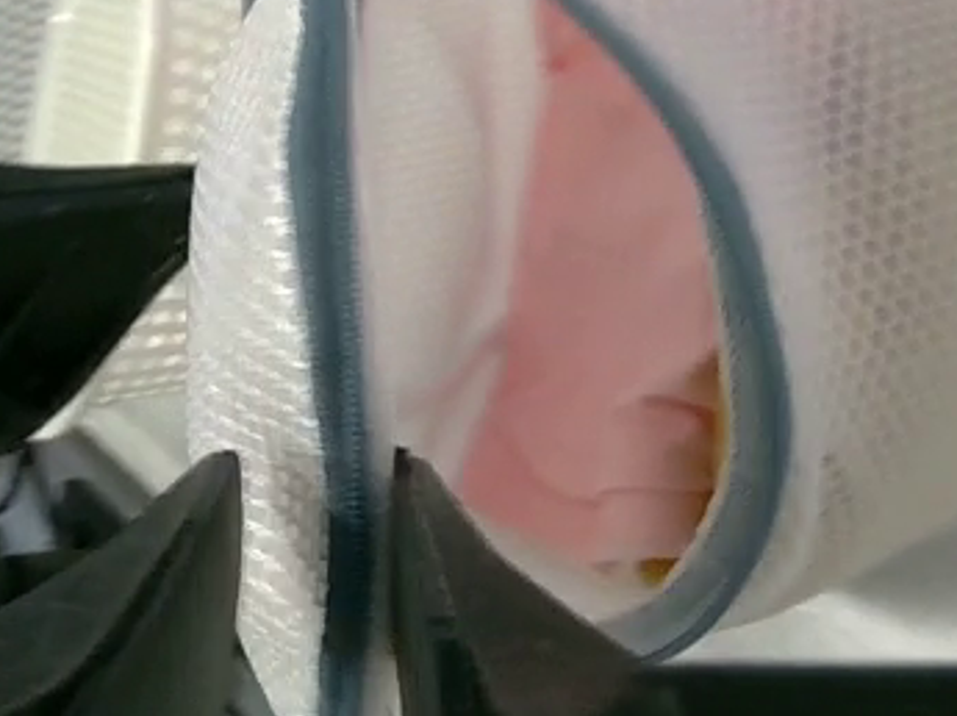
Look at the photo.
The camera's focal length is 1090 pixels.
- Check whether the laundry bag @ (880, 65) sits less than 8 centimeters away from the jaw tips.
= no
